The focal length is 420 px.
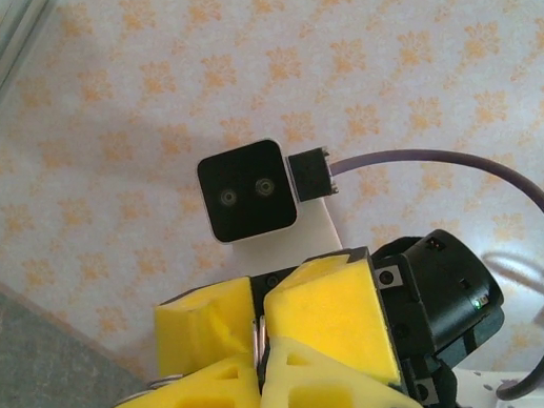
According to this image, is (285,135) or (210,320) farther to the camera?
(285,135)

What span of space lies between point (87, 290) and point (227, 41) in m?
0.460

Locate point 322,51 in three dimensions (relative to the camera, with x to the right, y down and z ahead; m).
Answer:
(0.074, -0.226, 0.616)

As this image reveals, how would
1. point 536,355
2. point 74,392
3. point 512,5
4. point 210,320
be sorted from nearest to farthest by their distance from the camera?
point 210,320, point 74,392, point 512,5, point 536,355

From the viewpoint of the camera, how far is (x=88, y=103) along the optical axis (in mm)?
632

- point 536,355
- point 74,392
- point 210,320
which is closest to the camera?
point 210,320

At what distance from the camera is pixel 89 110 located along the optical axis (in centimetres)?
63.4

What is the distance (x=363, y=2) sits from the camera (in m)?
0.604

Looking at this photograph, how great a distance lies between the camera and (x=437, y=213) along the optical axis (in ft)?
2.174

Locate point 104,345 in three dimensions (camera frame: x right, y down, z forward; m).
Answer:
(-0.285, 0.241, 0.687)

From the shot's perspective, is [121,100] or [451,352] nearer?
[451,352]

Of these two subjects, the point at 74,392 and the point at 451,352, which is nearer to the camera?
the point at 451,352

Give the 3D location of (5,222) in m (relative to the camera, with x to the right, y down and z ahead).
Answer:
(-0.438, 0.030, 0.659)

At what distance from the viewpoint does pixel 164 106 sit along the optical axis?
634 millimetres

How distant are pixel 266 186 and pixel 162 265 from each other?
1.711 ft

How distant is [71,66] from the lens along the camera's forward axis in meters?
0.623

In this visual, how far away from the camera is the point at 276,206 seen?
18.9 centimetres

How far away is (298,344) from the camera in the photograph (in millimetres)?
90

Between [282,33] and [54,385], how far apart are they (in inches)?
23.11

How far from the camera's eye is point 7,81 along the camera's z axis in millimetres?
618

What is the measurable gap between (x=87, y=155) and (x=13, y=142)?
12.1 cm

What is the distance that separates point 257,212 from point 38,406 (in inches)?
19.05

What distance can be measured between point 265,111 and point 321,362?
1.895ft
